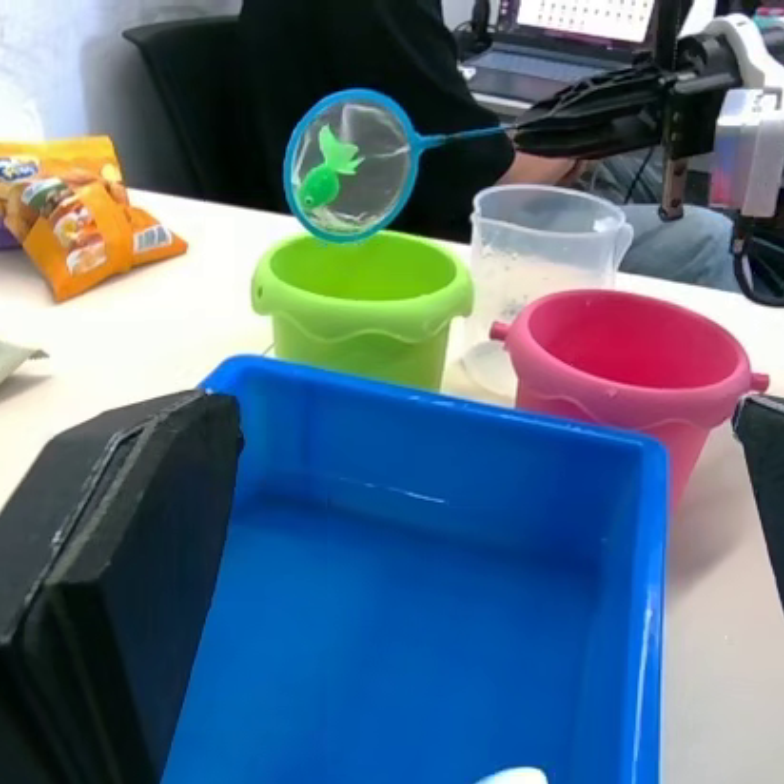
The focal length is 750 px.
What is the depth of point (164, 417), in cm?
7.6
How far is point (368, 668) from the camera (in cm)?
27.2
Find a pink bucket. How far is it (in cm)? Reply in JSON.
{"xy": [621, 360], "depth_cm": 40.3}
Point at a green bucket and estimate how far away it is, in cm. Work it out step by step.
Position in the image: (366, 309)
Edges: (253, 277), (449, 319)
Size in the image = sqrt((449 - 253)^2 + (319 - 277)^2) = 200 px
Real size ≈ 9.7 cm
Distance = focal length * real size / size in the image = 750 * 9.7 / 200 = 36.4 cm
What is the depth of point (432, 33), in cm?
87.6
